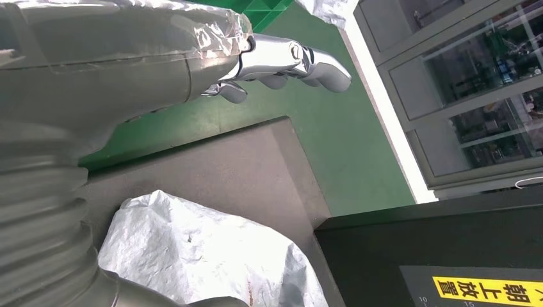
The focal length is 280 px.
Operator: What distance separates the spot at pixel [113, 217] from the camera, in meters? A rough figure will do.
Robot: 0.19 meters
